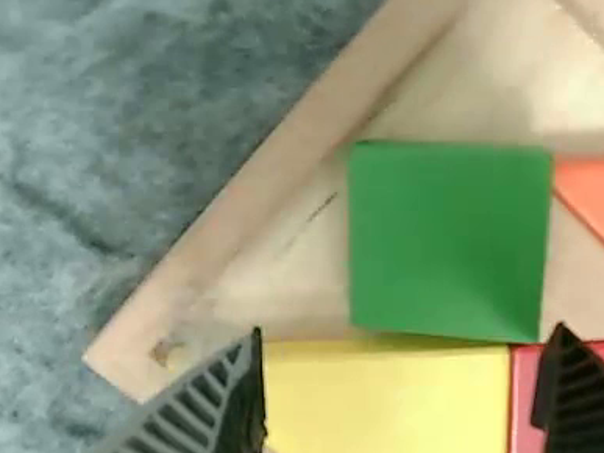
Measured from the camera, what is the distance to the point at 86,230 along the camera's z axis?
128 mm

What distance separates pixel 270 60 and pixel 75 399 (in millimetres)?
76

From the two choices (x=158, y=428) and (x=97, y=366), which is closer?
(x=158, y=428)

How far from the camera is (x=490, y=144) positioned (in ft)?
0.41

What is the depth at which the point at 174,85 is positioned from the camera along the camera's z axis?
0.387ft

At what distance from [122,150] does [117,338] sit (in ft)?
0.11

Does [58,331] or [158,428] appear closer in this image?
[158,428]

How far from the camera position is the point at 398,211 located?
12.1cm

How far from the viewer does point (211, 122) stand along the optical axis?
0.12 metres

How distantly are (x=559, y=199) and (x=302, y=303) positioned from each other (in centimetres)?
5.1

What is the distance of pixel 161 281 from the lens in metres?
0.13

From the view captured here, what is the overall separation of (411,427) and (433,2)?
8.0 cm

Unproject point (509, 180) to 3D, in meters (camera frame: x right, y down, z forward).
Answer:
(0.034, -0.008, 0.117)

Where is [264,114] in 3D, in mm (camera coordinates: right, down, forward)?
(-6, -19, 120)

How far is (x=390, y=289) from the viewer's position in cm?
12.7

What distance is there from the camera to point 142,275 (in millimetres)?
132

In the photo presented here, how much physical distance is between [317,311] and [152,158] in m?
0.04

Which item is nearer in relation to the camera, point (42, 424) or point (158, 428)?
point (158, 428)

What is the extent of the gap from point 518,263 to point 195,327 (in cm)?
6.1

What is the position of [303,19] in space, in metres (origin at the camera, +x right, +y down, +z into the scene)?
(0.000, -0.032, 0.113)

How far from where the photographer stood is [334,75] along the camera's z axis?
11.4 cm
